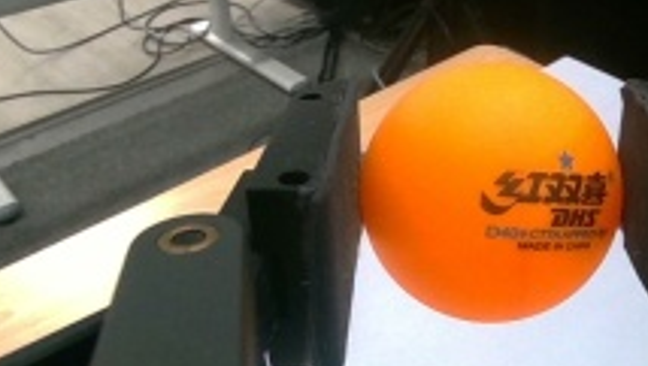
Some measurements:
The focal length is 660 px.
Out of point (89,22) and the ball at (492,189), which one is the farther away? Use a full sentence.
Checking point (89,22) against the ball at (492,189), the farther from the camera turns out to be point (89,22).

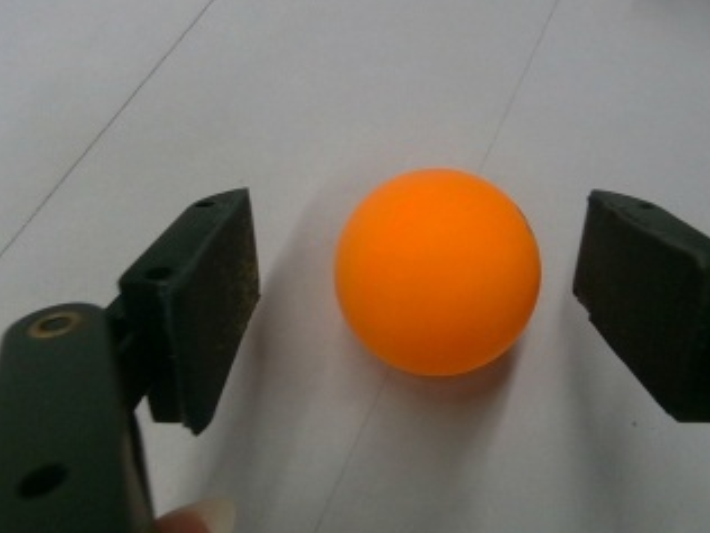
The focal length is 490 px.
Out of the small orange plastic ping-pong ball at (439,270) and point (434,127), which one is the farther away? Use a full sentence.
Checking the small orange plastic ping-pong ball at (439,270) against point (434,127), the farther from the camera turns out to be point (434,127).

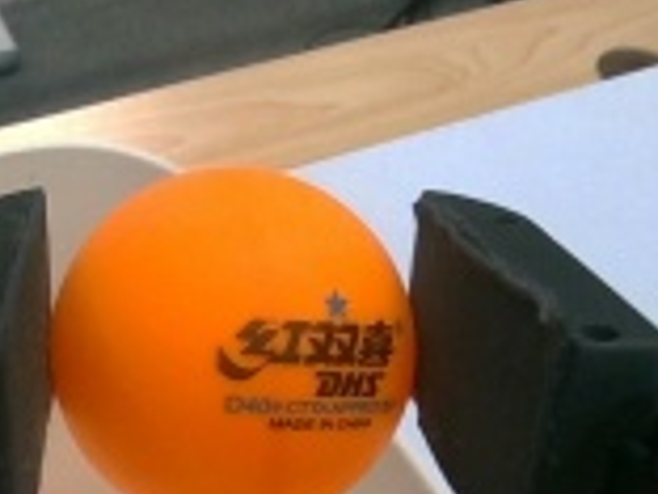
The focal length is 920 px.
Out of point (162,31) and the orange ball at (234,348), which one is the farther away? Use a full sentence.
Checking point (162,31) against the orange ball at (234,348), the farther from the camera turns out to be point (162,31).

